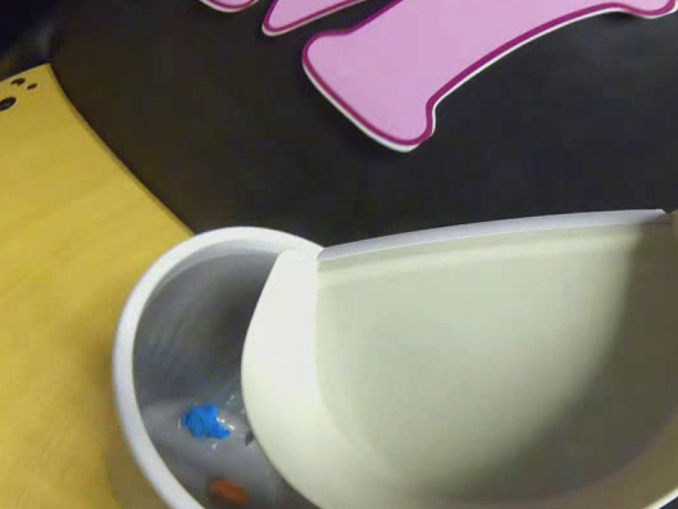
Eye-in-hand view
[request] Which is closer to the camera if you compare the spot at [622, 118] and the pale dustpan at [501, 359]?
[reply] That's the pale dustpan at [501, 359].
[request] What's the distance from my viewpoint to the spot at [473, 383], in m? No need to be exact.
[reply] Close to 0.14 m.
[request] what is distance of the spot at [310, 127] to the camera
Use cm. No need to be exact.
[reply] About 38 cm from the camera.
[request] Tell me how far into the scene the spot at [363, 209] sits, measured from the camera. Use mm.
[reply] Approximately 403 mm.
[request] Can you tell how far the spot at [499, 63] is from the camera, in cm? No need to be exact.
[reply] Around 29 cm.
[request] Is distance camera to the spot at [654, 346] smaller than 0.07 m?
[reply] no
